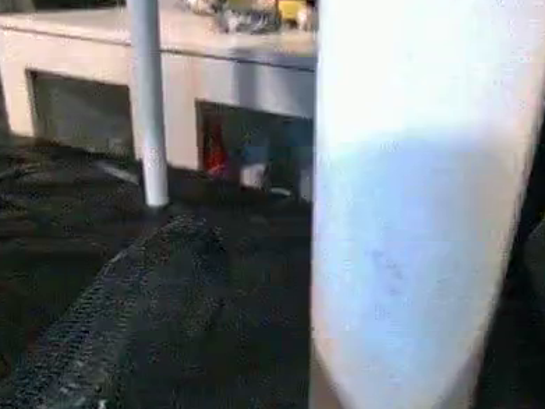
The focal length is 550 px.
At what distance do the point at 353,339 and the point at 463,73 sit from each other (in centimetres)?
4.8

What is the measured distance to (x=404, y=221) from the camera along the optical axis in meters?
0.081

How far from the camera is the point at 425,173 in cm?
7.8

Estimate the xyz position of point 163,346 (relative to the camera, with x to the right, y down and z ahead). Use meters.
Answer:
(-0.015, 0.020, 0.078)

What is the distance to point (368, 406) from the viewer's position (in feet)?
0.317

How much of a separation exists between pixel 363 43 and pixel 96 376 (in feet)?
0.174

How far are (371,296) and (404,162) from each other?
0.024m

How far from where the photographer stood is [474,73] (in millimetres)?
72

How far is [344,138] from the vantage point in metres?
0.082

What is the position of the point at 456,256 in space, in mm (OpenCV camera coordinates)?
(28, 8, 82)

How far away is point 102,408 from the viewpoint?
0.201 feet

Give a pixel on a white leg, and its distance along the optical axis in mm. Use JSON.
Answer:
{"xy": [435, 170], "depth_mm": 77}

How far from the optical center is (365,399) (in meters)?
0.096

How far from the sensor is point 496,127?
0.247 ft

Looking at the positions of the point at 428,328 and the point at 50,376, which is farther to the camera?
the point at 428,328
